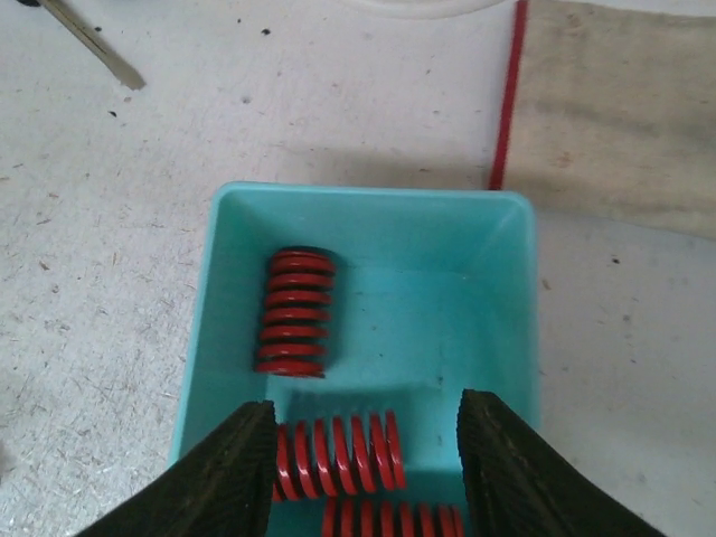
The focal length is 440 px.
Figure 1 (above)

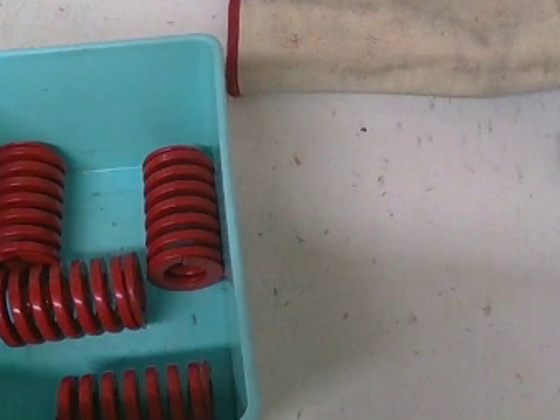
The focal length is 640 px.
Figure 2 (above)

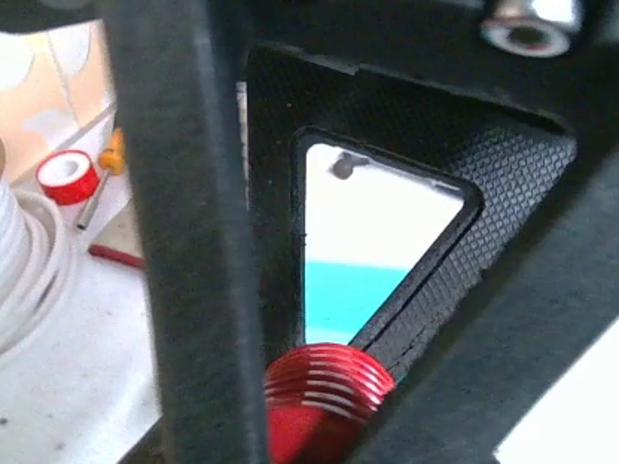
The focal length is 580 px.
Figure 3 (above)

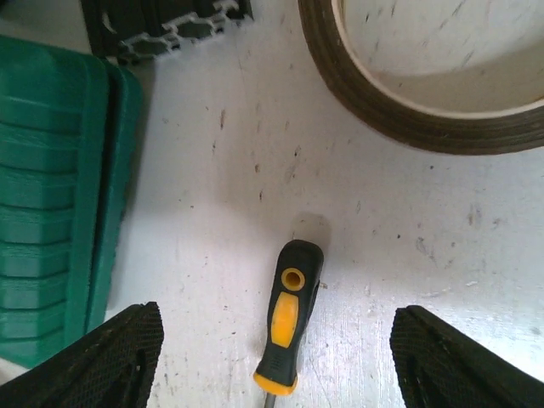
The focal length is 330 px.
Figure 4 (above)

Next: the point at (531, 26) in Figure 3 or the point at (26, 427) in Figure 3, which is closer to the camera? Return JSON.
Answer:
{"result": "point at (531, 26) in Figure 3"}
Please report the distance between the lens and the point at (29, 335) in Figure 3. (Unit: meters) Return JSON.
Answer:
{"result_m": 0.435}
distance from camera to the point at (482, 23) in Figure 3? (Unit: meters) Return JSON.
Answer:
{"result_m": 0.048}
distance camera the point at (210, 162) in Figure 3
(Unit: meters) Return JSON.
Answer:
{"result_m": 0.049}
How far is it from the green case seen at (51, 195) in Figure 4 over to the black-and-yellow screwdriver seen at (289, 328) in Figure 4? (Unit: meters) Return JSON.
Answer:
{"result_m": 0.094}
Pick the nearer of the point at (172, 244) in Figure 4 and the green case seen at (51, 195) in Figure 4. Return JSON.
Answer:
{"result": "green case seen at (51, 195) in Figure 4"}
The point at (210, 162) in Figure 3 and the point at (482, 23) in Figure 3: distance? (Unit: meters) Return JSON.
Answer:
{"result_m": 0.025}
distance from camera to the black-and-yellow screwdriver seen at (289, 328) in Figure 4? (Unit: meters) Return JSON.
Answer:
{"result_m": 0.118}
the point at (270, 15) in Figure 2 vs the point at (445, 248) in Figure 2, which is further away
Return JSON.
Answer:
{"result": "point at (270, 15) in Figure 2"}
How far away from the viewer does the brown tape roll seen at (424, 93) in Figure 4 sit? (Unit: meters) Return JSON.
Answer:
{"result_m": 0.107}
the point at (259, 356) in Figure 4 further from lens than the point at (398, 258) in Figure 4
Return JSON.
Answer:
{"result": true}
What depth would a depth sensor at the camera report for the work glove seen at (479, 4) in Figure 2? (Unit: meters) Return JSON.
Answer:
{"result_m": 0.316}
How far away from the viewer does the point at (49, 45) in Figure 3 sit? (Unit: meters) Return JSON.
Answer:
{"result_m": 0.620}
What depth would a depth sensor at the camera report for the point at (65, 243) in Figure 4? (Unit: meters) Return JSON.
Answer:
{"result_m": 0.120}
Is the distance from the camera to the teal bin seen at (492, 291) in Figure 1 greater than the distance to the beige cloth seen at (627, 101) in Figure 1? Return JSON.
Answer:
{"result": false}
